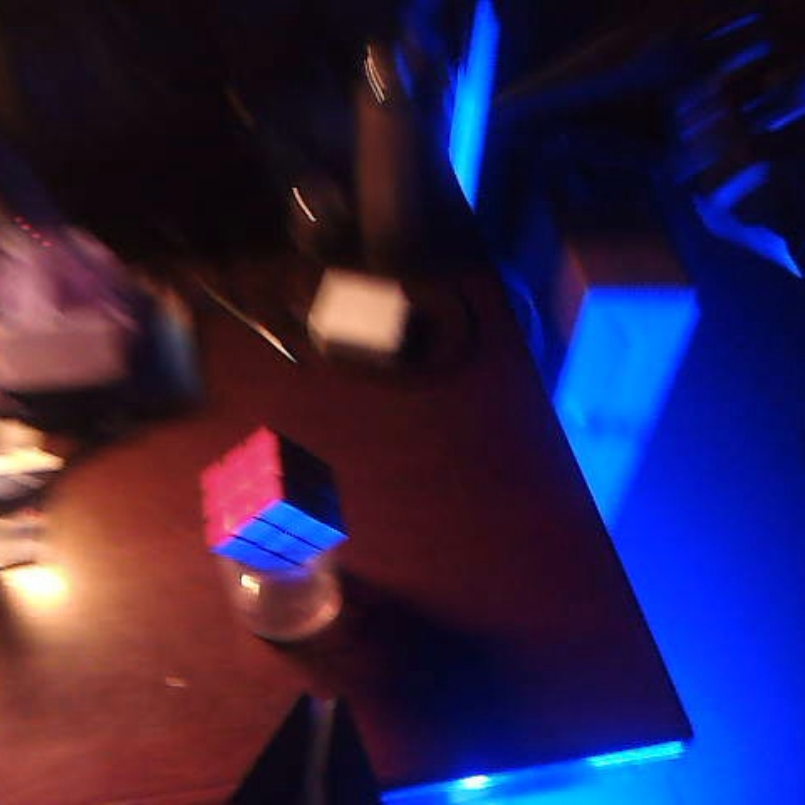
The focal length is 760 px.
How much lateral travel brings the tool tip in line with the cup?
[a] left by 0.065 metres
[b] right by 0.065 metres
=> [a] left by 0.065 metres
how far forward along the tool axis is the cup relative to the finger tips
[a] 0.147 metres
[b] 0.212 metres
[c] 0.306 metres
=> [c] 0.306 metres
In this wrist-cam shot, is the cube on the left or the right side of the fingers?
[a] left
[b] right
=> [a] left
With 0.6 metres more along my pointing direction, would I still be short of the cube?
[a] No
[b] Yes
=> [a] No
